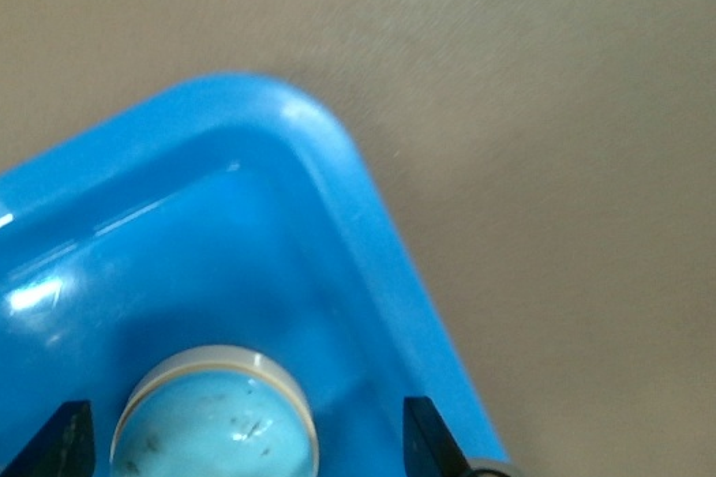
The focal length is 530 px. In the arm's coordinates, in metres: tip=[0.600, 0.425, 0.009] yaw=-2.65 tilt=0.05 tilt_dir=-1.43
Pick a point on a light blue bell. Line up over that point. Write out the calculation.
Light blue bell: at (214, 439)
Spot straight below the gripper: (248, 408)
Error right in the picture ~ -0.007 m
Error up in the picture ~ 0.005 m, ignoring height (the point only appears below the landing spot because of the viewpoint)
Picture right, in the arm's axes = (cos(yaw), sin(yaw)) = (cos(-2.65), sin(-2.65)) = (-0.882, -0.472)
Picture up, in the arm's axes = (-sin(yaw), cos(yaw)) = (0.472, -0.882)
Move = error right * picture right + error up * picture up = -0.007 * (-0.882, -0.472) + 0.005 * (0.472, -0.882) = (0.009, -0.001) m
Goal = tip + move = (0.600, 0.425) + (0.009, -0.001) = (0.609, 0.424) m
Distance to move = sqrt(0.009**2 + (-0.001)**2) = 0.009 m
Lined up before moving (within 0.02 m)? 0.009 < 0.02, so yes
